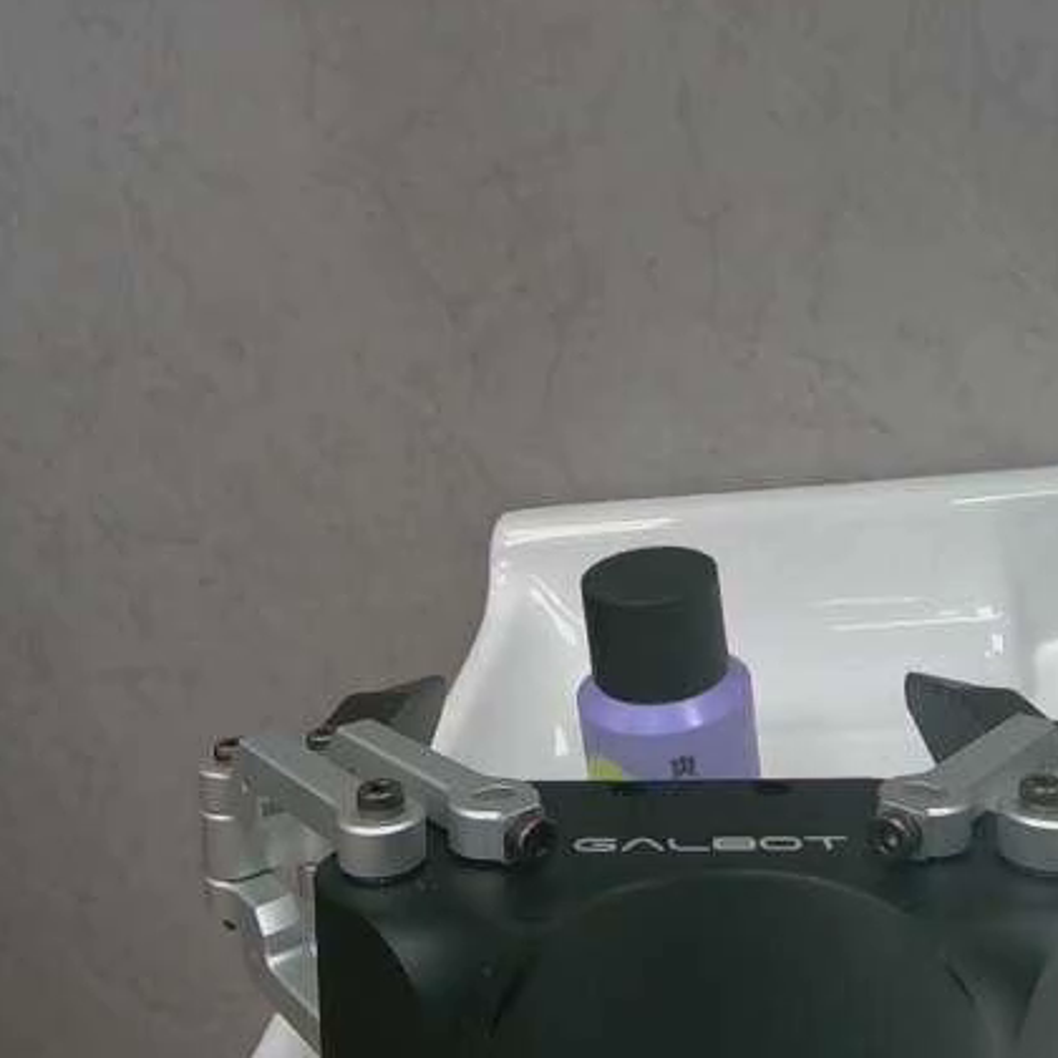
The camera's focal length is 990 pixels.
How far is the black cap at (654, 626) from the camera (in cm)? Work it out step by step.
Real size ≈ 3.8 cm
Opposite edges: (645, 550), (664, 700)
Size in the image = √((664 - 645)² + (700 - 550)²) = 151 px
Depth = focal length · real size / size in the image = 990 · 3.8 / 151 = 24.9 cm
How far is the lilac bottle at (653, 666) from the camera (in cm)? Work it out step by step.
Real size ≈ 3.4 cm
Opposite edges: (593, 672), (733, 659)
Size in the image = √((733 - 593)² + (672 - 659)²) = 141 px
Depth = focal length · real size / size in the image = 990 · 3.4 / 141 = 23.9 cm
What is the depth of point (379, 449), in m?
0.45
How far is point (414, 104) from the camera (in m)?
0.40
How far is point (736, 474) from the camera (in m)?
0.44
